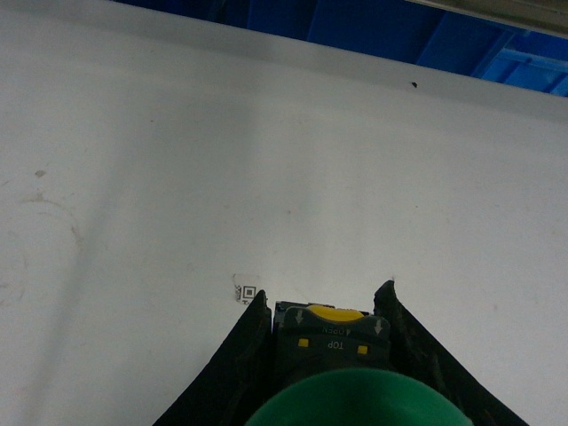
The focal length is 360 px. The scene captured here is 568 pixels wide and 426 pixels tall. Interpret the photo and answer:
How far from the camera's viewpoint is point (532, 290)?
9.97 inches

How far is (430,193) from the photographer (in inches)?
10.68

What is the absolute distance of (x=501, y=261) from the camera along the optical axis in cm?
25.9

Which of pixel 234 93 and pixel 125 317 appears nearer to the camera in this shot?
pixel 125 317

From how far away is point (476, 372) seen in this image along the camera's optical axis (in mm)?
223

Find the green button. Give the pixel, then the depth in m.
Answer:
(359, 401), 0.059 m

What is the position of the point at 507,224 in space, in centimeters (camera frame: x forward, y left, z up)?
(27.3, -16.7, -0.2)

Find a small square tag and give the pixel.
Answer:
(248,292)

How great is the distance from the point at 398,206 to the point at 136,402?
0.207 m

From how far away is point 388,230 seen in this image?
0.252 meters

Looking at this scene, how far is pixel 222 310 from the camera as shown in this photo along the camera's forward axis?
0.694ft

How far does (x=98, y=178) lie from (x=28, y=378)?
12.0cm

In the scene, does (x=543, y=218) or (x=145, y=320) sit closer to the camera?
(x=145, y=320)

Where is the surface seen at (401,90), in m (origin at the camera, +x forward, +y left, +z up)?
(0.310, -0.097, 0.115)

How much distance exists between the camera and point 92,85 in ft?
0.856

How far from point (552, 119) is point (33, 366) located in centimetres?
44.2

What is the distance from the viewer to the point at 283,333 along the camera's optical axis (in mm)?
82

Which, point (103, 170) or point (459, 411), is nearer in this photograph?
point (459, 411)

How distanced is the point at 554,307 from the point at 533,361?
0.045m
